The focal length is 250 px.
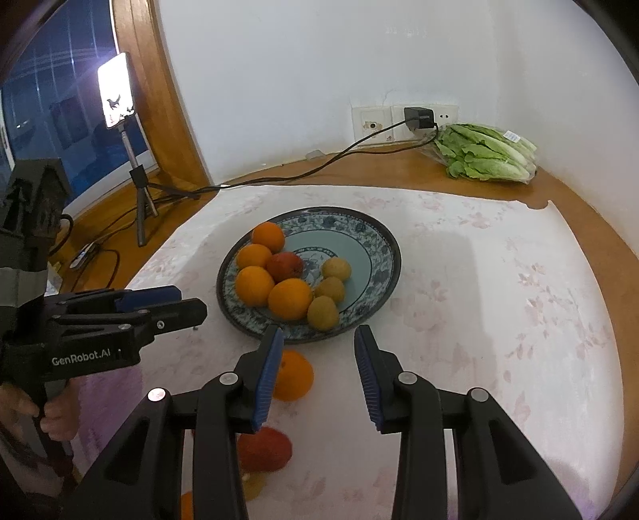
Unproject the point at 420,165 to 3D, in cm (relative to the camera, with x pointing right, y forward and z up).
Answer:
(18.4, 39.4, 19.0)

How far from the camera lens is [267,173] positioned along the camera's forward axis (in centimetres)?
47.8

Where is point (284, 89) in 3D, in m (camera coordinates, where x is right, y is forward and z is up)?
(-0.070, 0.387, 0.355)

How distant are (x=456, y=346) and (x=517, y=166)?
0.343m

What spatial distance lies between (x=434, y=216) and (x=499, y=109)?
51.0cm

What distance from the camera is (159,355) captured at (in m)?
0.194

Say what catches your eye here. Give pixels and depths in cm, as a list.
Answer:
- blue patterned plate (376, 248): 23.7 cm
- red fruit (266, 448): 11.0 cm
- tripod (139, 177): 36.3 cm
- plugged charger (419, 118): 38.4 cm

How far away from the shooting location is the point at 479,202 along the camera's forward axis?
27.9 cm

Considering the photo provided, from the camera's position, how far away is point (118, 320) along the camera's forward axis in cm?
9.8

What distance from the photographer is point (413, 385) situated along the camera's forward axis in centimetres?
7.2

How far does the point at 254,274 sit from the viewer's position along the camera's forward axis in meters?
0.203

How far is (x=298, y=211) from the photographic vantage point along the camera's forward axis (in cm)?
29.1

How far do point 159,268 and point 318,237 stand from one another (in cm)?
23.0

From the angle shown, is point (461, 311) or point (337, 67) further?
point (337, 67)

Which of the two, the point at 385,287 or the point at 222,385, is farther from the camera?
the point at 385,287

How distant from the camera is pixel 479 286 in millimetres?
190

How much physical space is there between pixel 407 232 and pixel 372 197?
9.8 centimetres

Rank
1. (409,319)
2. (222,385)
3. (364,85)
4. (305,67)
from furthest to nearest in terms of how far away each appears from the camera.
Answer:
(364,85)
(305,67)
(409,319)
(222,385)
